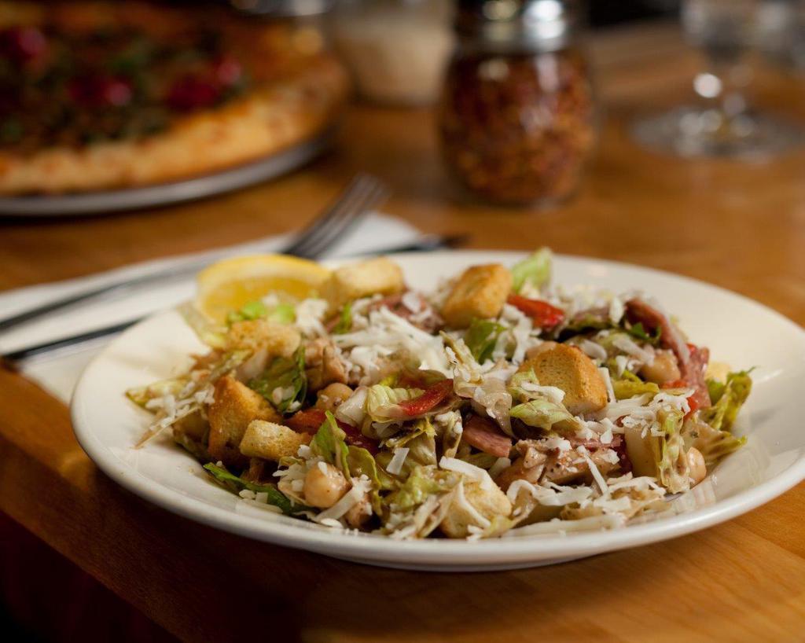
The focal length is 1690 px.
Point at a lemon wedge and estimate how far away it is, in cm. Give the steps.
Position in the image: (255, 281)
Endpoints: (197, 293), (328, 270)
Size in pixels = sqrt((328 - 197)^2 + (293 - 270)^2) = 133 px
Real size ≈ 4.9 cm
Distance from the camera = focal length * real size / size in pixels = 1690 * 4.9 / 133 = 62.3 cm
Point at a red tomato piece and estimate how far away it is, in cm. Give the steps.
Position in the image: (320, 418)
Endpoints: (291, 416), (376, 444)
Size in pixels = sqrt((376 - 291)^2 + (444 - 416)^2) = 89 px
Real size ≈ 2.8 cm
Distance from the camera = focal length * real size / size in pixels = 1690 * 2.8 / 89 = 53.2 cm
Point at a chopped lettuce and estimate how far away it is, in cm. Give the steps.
Position in the image: (255, 487)
Endpoints: (204, 467), (306, 510)
Size in pixels = sqrt((306 - 204)^2 + (510 - 467)^2) = 111 px
Real size ≈ 3.4 cm
Distance from the camera = focal length * real size / size in pixels = 1690 * 3.4 / 111 = 51.8 cm
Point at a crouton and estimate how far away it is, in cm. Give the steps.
Position in the image: (234, 419)
Endpoints: (222, 461), (244, 384)
Size in pixels = sqrt((244 - 222)^2 + (461 - 384)^2) = 80 px
Real size ≈ 2.5 cm
Distance from the camera = focal length * real size / size in pixels = 1690 * 2.5 / 80 = 52.8 cm
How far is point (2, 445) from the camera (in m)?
0.612
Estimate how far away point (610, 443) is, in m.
0.510
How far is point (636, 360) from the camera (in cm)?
54.9
